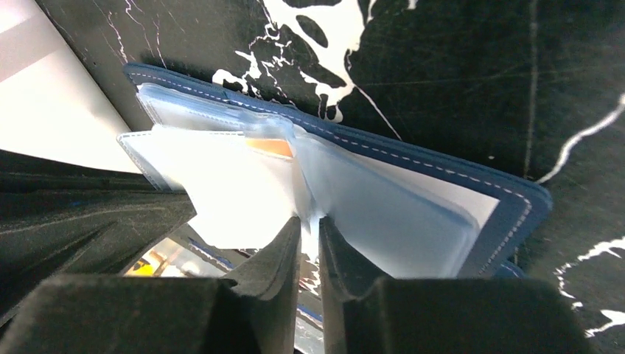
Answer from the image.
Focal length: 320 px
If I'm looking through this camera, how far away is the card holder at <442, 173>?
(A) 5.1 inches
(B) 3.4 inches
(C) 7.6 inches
(B)
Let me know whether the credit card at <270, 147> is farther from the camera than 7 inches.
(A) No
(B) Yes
(A)
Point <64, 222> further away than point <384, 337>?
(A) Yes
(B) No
(A)
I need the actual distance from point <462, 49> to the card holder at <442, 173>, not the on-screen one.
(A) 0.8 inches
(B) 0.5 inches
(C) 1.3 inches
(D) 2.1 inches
(C)
